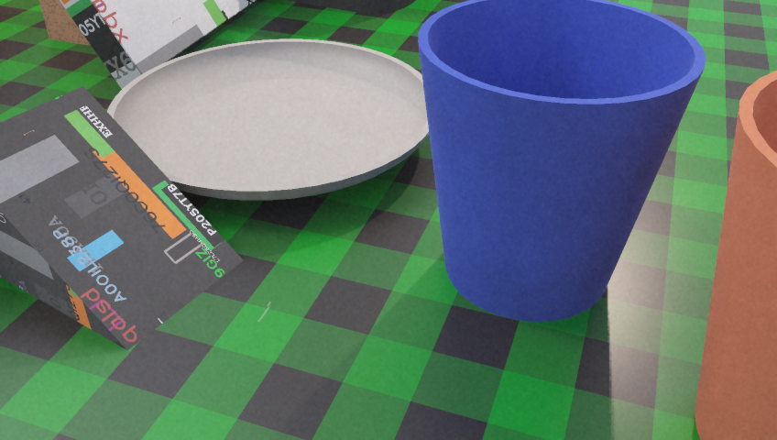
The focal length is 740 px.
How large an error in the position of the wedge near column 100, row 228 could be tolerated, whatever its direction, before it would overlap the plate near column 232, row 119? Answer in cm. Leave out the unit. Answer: 0.5
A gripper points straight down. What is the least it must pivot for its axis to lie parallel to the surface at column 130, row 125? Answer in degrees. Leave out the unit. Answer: 53
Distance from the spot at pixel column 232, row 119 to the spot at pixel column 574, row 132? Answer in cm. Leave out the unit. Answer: 21.0
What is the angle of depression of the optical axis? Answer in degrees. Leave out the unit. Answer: 36
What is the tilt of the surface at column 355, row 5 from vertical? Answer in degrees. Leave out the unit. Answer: 0
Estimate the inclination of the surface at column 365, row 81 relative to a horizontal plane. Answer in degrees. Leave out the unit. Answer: 27
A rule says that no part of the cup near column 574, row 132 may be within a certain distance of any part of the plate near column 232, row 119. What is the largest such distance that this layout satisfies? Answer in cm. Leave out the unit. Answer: 3.5
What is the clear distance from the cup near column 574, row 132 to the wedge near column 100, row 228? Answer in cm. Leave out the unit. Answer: 7.6
